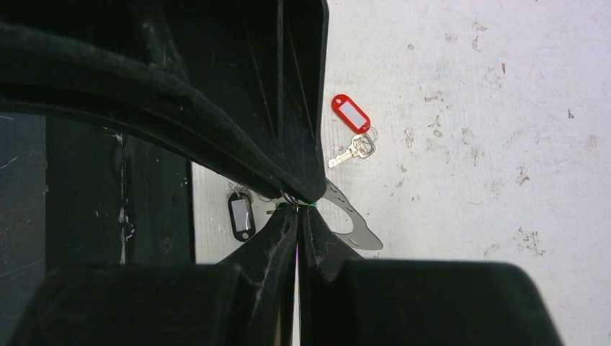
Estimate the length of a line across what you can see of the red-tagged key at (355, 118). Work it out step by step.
Real size ~ 4.9 cm
Edge pixels: (334, 97), (367, 130)
Size in pixels = sqrt((367 - 334)**2 + (130 - 97)**2) = 47 px
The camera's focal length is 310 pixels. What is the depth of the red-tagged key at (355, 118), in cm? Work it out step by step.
Distance = focal length * real size / size in pixels = 310 * 4.9 / 47 = 32.3 cm
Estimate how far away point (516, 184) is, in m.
0.336
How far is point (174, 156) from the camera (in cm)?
31.0
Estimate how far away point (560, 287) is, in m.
0.329
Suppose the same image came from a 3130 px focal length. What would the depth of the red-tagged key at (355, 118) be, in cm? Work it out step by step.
Distance = focal length * real size / size in pixels = 3130 * 4.9 / 47 = 326.3 cm
